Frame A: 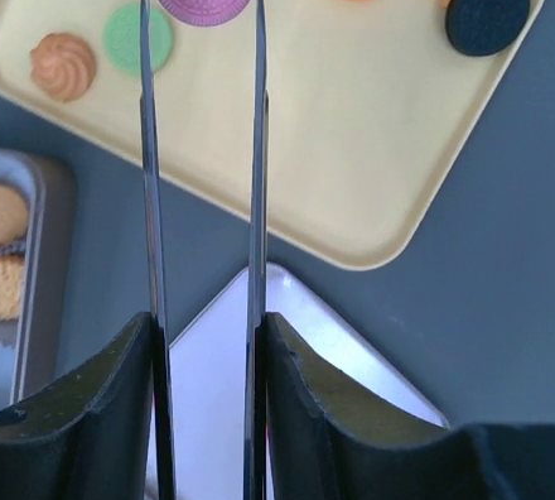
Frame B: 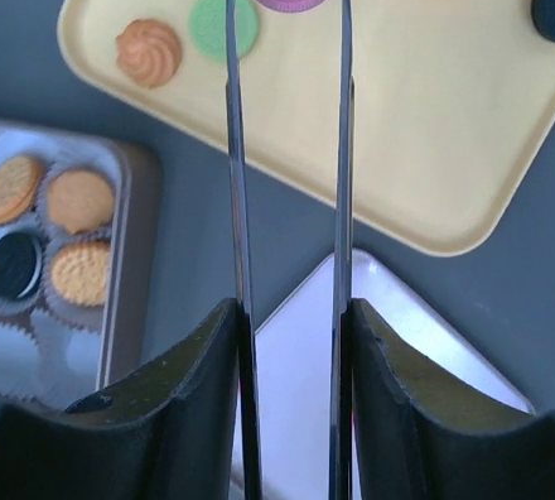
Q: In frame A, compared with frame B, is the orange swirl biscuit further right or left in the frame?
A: left
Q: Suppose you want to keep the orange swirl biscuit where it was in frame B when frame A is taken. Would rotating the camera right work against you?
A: yes
